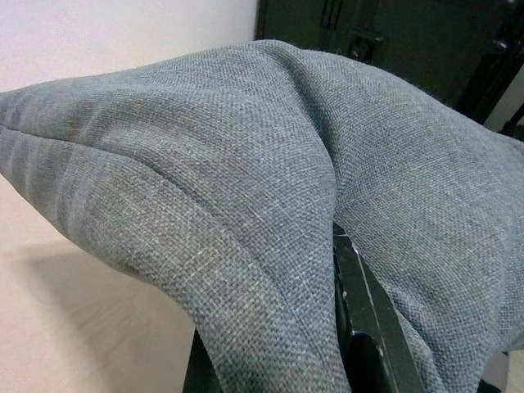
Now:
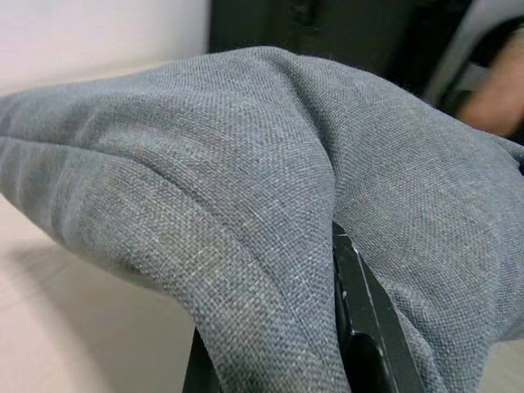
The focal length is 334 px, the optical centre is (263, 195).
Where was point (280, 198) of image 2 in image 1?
moved
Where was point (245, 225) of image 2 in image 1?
moved
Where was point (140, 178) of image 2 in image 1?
moved
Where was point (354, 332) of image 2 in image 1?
on the gripper
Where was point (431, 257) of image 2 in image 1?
moved
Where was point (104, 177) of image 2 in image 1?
moved
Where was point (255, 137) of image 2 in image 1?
moved
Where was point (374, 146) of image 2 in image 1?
moved
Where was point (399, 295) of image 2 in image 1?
moved
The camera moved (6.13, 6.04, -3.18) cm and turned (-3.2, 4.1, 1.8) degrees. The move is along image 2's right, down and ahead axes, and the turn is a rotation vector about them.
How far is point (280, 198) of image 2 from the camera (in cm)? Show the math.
Match in image 1: it moved, so can't triangulate
Estimated depth: about 6.8 cm
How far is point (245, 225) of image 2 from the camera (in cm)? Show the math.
Match in image 1: it moved, so can't triangulate
Estimated depth: about 6.3 cm
